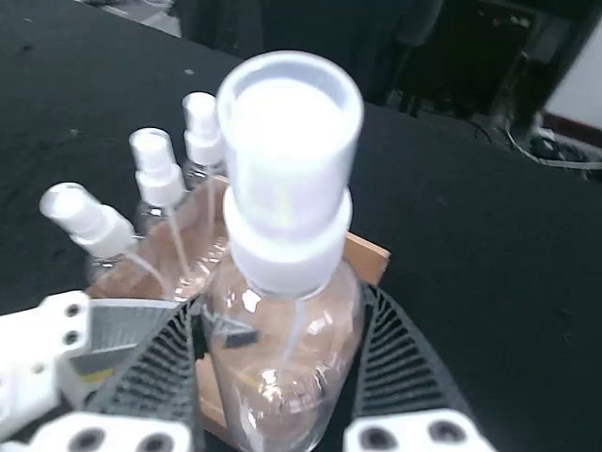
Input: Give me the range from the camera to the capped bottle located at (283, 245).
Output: The depth is 83 mm.
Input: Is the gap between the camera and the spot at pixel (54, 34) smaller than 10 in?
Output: no
